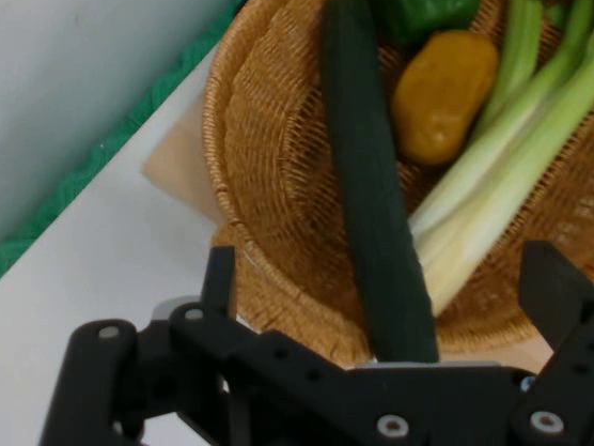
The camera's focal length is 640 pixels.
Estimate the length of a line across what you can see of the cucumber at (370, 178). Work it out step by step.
Actual size ≈ 3.4 cm
Edge pixels: (339, 185), (397, 173)
Apparent size = √((397 − 339)² + (185 − 173)²) = 59 px
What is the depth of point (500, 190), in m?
0.377
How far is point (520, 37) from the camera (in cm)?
44.5
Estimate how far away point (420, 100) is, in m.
0.401
